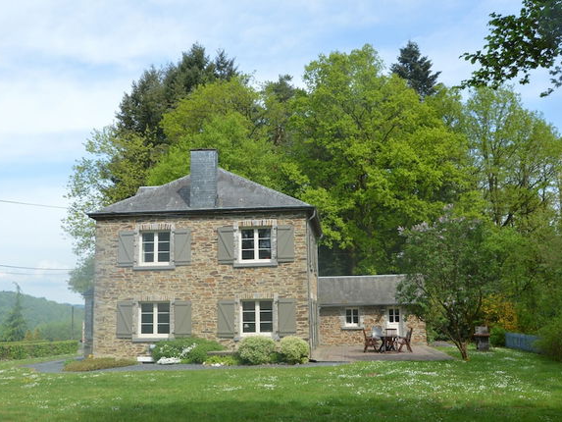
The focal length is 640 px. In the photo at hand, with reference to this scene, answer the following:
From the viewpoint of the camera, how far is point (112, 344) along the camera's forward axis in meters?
22.7

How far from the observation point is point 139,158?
40410 mm

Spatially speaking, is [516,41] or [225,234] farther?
[225,234]

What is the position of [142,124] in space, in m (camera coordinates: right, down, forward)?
(-9.58, -6.01, 43.99)

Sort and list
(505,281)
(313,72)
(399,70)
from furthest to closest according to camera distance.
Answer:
(399,70), (313,72), (505,281)

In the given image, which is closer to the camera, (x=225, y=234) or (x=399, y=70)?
(x=225, y=234)

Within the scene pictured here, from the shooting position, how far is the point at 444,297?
64.6 feet

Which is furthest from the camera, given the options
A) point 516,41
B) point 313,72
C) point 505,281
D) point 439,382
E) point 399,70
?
point 399,70

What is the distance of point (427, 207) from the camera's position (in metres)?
34.2

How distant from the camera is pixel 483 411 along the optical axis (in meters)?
10.0

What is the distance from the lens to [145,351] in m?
22.5

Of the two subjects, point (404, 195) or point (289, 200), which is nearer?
point (289, 200)

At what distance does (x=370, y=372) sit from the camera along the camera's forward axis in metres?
16.2

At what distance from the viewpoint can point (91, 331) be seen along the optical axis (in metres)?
24.5

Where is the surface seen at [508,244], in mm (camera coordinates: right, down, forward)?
(11276, 1677, 32032)

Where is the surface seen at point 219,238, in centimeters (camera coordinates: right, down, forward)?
(-220, 99, 2268)

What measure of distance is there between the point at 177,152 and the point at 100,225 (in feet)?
38.2

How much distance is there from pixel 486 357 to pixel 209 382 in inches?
405

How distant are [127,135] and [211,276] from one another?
72.3 feet

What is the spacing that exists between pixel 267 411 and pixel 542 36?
689cm

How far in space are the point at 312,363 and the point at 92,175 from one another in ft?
82.7

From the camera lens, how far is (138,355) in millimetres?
22472

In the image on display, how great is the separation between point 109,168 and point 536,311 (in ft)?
86.1
